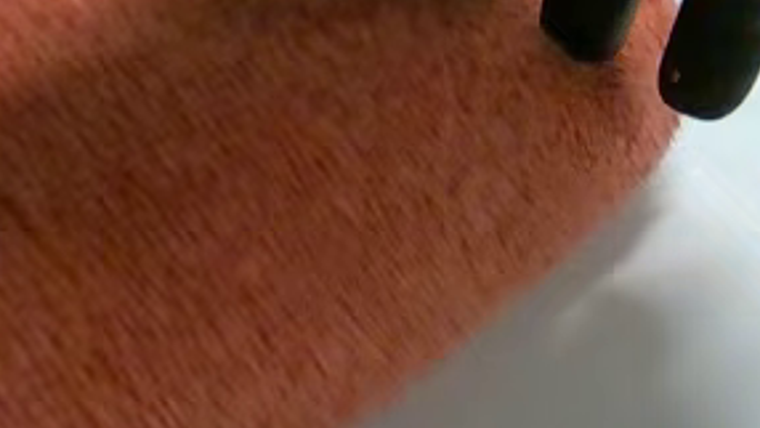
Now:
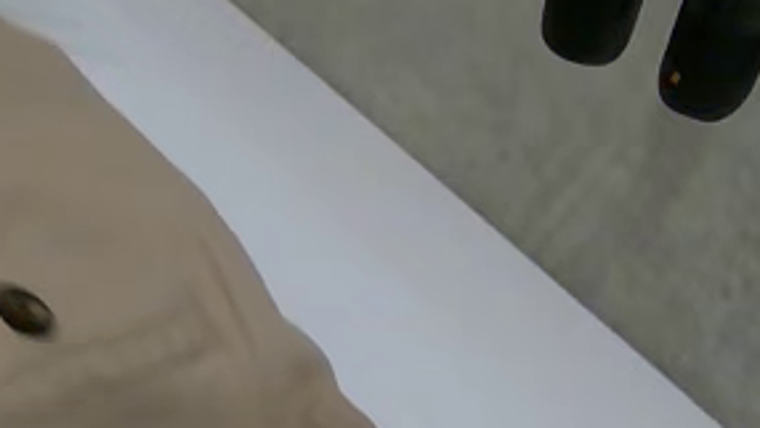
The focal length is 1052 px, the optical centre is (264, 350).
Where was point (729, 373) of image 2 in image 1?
out of view
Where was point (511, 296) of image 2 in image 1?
out of view
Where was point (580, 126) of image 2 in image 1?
out of view
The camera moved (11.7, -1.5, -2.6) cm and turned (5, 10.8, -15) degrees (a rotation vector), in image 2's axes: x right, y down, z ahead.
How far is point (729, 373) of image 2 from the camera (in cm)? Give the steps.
Same point in image 1: out of view, so can't triangulate
Estimated depth ~ 56.6 cm
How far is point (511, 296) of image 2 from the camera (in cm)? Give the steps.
Same point in image 1: out of view, so can't triangulate
Estimated depth ~ 55.3 cm
